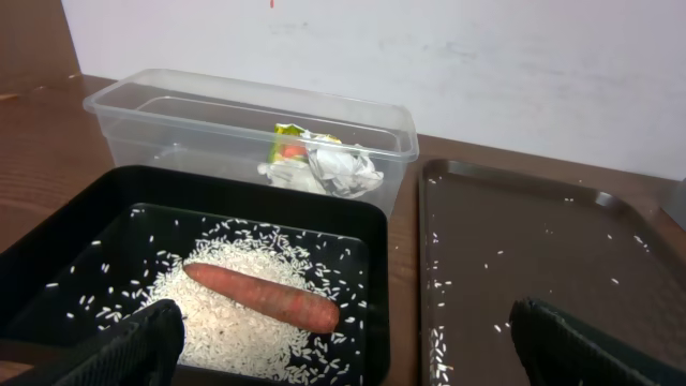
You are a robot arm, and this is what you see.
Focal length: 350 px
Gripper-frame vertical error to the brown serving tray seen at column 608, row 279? down 167 mm
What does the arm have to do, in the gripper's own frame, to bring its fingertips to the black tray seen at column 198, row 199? left 148 mm; down 88 mm; forward 242 mm
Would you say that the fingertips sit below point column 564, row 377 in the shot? no
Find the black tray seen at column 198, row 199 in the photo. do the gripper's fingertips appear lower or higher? lower
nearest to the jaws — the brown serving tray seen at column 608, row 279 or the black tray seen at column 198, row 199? the black tray
